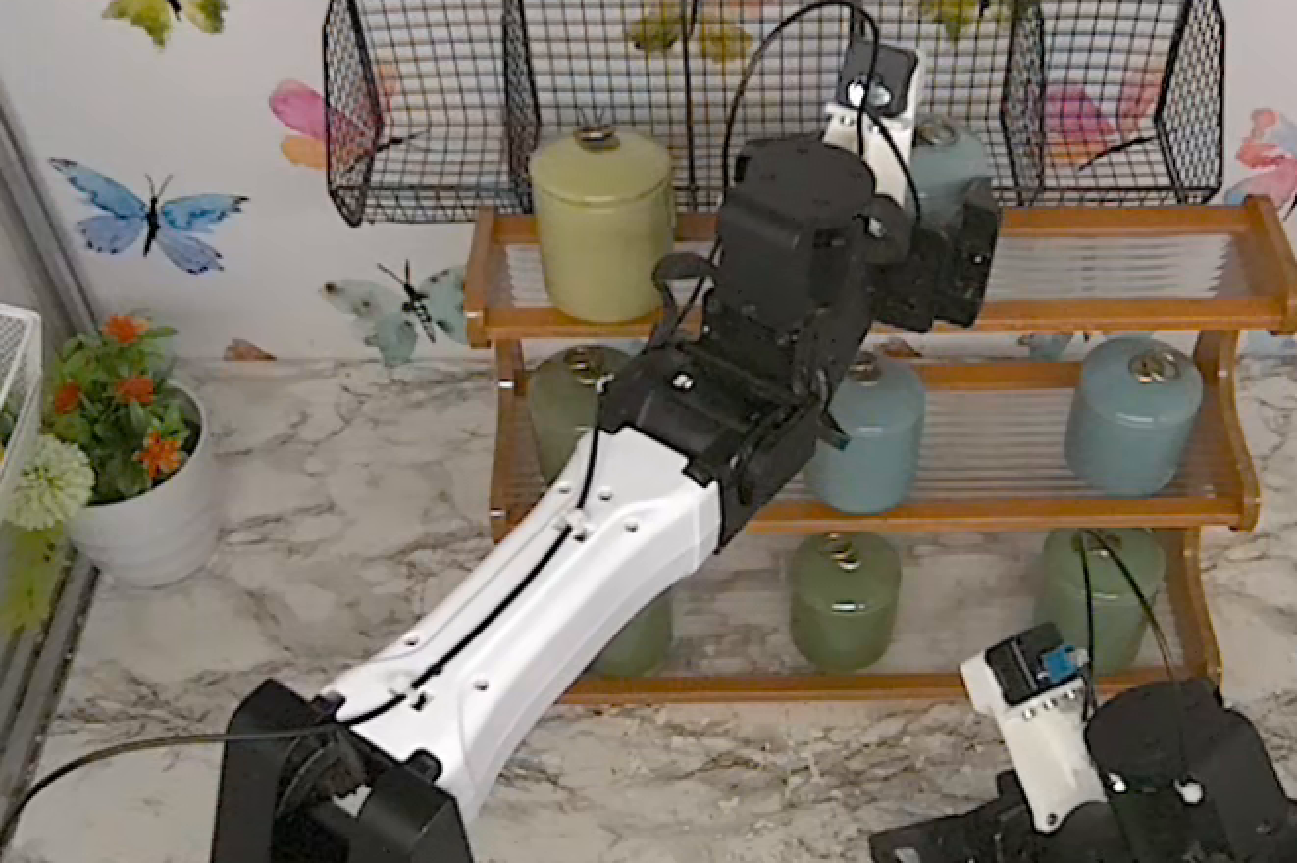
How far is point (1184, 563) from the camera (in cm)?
106.5
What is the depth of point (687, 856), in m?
0.965
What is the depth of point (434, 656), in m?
0.553
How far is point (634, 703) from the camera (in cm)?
103.6
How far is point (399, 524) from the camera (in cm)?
114.5
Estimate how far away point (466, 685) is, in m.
0.548
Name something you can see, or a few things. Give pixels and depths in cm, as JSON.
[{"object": "blue canister", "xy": [1131, 410], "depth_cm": 91.6}, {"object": "potted flower plant", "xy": [120, 473], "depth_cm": 103.3}]
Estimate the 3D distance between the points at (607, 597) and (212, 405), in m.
0.757
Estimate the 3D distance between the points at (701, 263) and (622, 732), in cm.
45.6
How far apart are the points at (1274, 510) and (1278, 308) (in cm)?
32.6
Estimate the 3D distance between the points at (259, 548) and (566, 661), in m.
0.616
